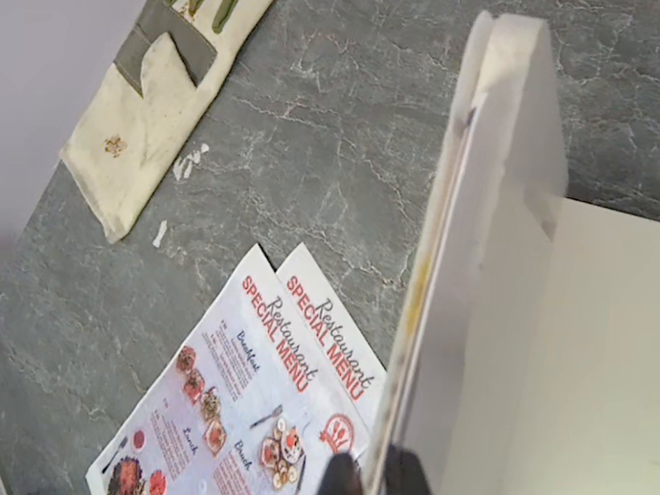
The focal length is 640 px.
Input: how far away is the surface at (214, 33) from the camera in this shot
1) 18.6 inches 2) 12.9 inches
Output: 1
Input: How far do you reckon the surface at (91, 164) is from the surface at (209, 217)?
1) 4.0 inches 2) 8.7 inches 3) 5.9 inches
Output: 3
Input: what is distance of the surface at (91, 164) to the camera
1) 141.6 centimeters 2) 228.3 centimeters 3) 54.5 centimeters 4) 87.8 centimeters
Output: 3
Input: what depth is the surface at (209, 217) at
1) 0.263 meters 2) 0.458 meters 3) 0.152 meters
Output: 2
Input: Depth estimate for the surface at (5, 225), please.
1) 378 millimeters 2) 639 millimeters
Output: 2
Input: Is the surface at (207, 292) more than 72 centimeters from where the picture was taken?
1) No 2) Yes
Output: 1
